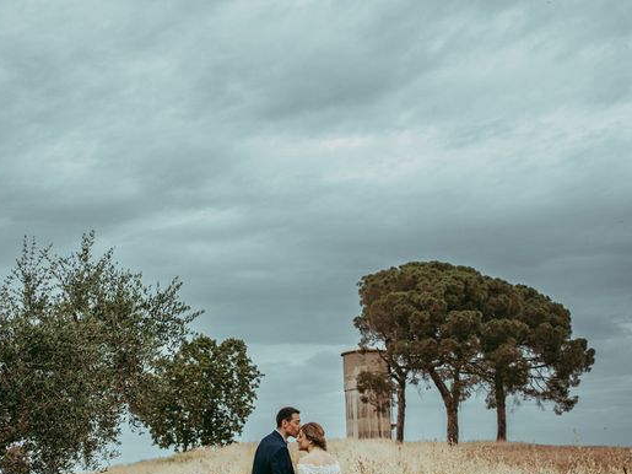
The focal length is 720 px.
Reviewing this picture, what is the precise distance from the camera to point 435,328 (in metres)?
43.4

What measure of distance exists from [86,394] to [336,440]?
28.0m

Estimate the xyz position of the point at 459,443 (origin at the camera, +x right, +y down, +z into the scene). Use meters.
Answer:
(7.70, 11.09, 38.55)

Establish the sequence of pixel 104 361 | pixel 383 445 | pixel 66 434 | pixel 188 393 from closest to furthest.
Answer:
pixel 66 434
pixel 104 361
pixel 383 445
pixel 188 393

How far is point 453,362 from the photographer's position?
43.4 meters

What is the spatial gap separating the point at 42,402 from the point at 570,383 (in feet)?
122

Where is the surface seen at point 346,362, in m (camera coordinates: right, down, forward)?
(2.05, 8.39, 48.02)

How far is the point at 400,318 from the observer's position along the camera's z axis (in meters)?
44.4

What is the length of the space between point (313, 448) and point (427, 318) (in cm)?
3329

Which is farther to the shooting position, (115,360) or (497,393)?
(497,393)

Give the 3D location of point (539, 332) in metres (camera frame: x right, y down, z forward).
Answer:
(13.75, 5.87, 44.34)

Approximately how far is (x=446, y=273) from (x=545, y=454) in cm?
1572

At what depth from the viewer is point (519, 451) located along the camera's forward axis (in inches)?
1452

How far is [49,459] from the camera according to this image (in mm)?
15452

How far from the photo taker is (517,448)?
1540 inches

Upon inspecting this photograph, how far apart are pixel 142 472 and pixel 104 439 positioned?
16.7m

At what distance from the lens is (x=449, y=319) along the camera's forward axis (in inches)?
1664

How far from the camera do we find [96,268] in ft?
68.3

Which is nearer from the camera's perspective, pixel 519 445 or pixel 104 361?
pixel 104 361

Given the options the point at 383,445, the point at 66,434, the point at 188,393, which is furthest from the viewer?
the point at 188,393

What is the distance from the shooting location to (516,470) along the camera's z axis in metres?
16.8

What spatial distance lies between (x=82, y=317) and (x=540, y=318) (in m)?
34.1
